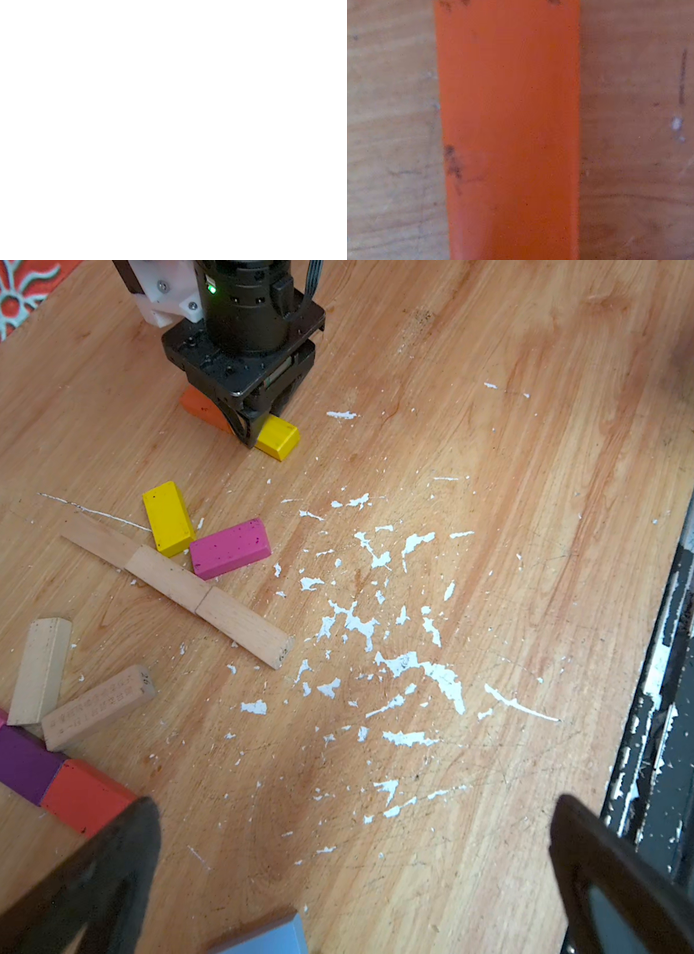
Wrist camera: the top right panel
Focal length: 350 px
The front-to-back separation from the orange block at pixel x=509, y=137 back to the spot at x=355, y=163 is 2.3 cm.
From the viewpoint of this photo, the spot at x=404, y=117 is 9.3 cm away.
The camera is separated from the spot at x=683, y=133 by 8.5 cm.
